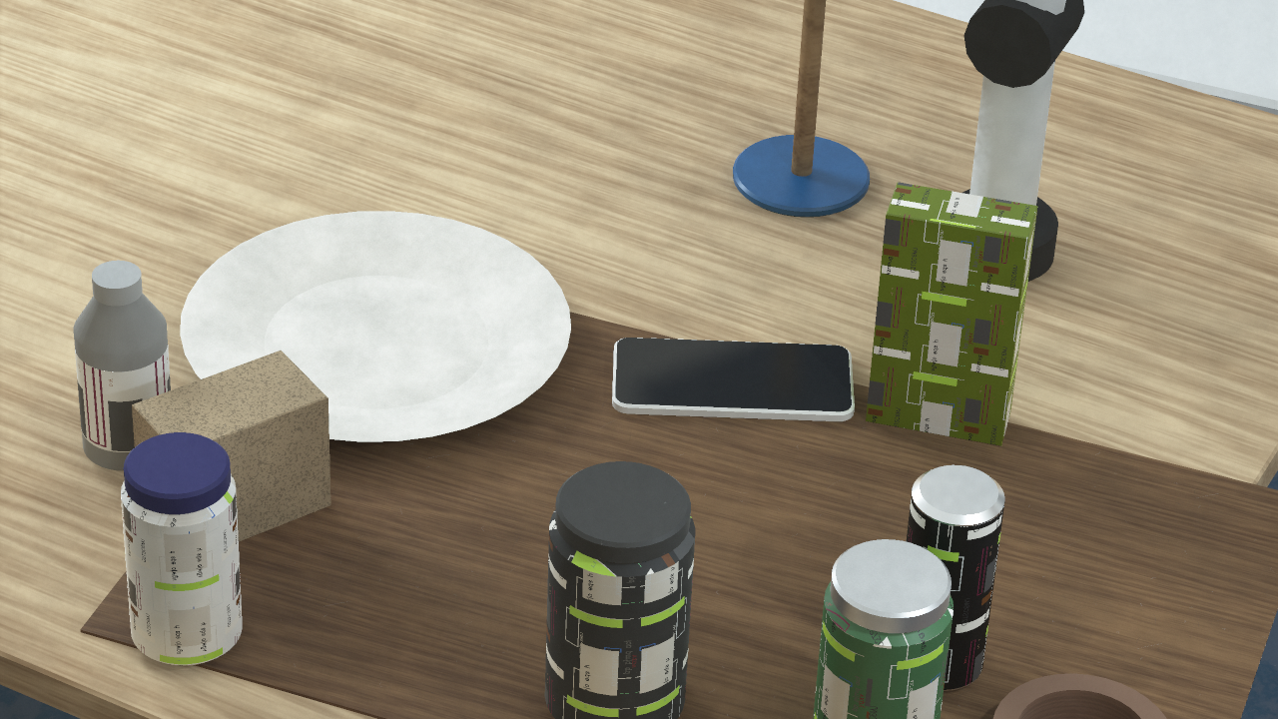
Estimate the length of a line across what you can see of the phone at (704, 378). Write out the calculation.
Physical size ≈ 15.6 cm
Endpoints: (613, 375), (853, 384)
Size in pixels = √((853 - 613)² + (384 - 375)²) = 240 px
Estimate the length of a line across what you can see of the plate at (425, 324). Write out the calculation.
Physical size ≈ 25.5 cm
Endpoints: (180, 332), (569, 320)
Size in pixels = √((569 - 180)² + (332 - 320)²) = 389 px
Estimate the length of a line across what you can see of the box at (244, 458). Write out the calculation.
Physical size ≈ 10.2 cm
Endpoints: (214, 374), (270, 529)
Size in pixels = √((270 - 214)² + (529 - 374)²) = 165 px
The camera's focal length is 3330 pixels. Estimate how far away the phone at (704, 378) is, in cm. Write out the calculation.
Depth = focal length · physical size / size in pixels = 3330 · 15.6 / 240 = 216.4 cm
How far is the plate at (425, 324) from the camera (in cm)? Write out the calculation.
Depth = focal length · physical size / size in pixels = 3330 · 25.5 / 389 = 218.3 cm
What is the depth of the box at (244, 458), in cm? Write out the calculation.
Depth = focal length · physical size / size in pixels = 3330 · 10.2 / 165 = 205.9 cm
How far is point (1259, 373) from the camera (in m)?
2.215
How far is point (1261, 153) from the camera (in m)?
2.431
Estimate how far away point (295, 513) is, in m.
2.051
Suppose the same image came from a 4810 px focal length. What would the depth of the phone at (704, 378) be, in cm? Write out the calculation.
Depth = focal length · physical size / size in pixels = 4810 · 15.6 / 240 = 312.6 cm
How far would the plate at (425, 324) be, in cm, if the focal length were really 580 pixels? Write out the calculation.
Depth = focal length · physical size / size in pixels = 580 · 25.5 / 389 = 38.0 cm
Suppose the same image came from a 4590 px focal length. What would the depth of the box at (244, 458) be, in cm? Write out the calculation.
Depth = focal length · physical size / size in pixels = 4590 · 10.2 / 165 = 283.7 cm
